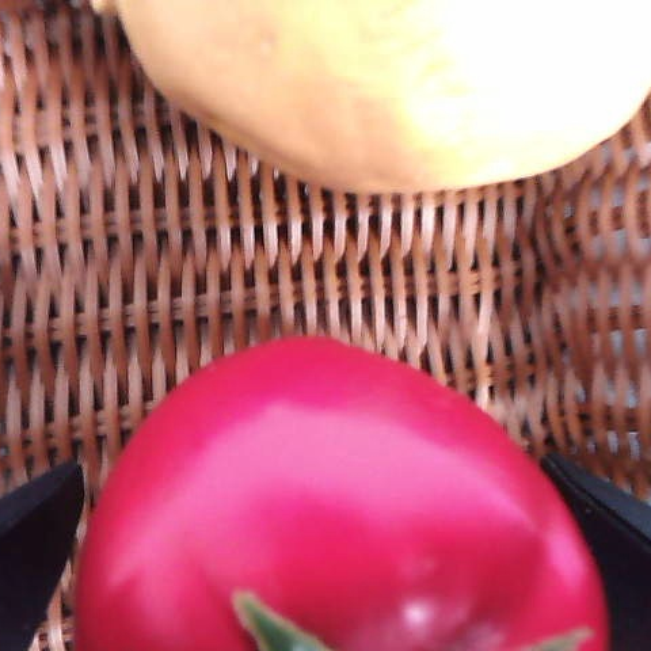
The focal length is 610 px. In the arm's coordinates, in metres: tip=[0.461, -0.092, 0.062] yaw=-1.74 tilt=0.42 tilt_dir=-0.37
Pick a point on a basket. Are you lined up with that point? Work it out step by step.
Basket: at (79, 247)
Where the gripper would land: (318, 474)
Gap right in the picture ≈ -0.053 m
Gap up in the picture ≈ 0.049 m
Picture right, in the arm's axes = (cos(yaw), sin(yaw)) = (cos(-1.74), sin(-1.74)) = (-0.168, -0.986)
Picture up, in the arm's axes = (-sin(yaw), cos(yaw)) = (0.986, -0.168)
Move = gap right × picture right + gap up × picture up = -0.053 × (-0.168, -0.986) + 0.049 × (0.986, -0.168) = (0.057, 0.044) m
Goal = tip + move = (0.461, -0.092) + (0.057, 0.044) = (0.518, -0.048) m
Length of the move = √(0.057² + 0.044²) = 0.072 m
Lined up (within 0.02 m)? 0.072 ≥ 0.02, so no
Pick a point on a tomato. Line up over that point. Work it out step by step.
Tomato: at (311, 478)
Where the gripper would land: (318, 474)
Gap right in the picture ≈ -0.007 m
Gap up in the picture ≈ 0.009 m
Picture right, in the arm's axes = (cos(yaw), sin(yaw)) = (cos(-1.74), sin(-1.74)) = (-0.168, -0.986)
Picture up, in the arm's axes = (-sin(yaw), cos(yaw)) = (0.986, -0.168)
Move = gap right × picture right + gap up × picture up = -0.007 × (-0.168, -0.986) + 0.009 × (0.986, -0.168) = (0.010, 0.005) m
Goal = tip + move = (0.461, -0.092) + (0.010, 0.005) = (0.471, -0.087) m
Length of the move = √(0.010² + 0.005²) = 0.011 m
Lined up to begin with (within 0.02 m)? 0.011 < 0.02, so yes
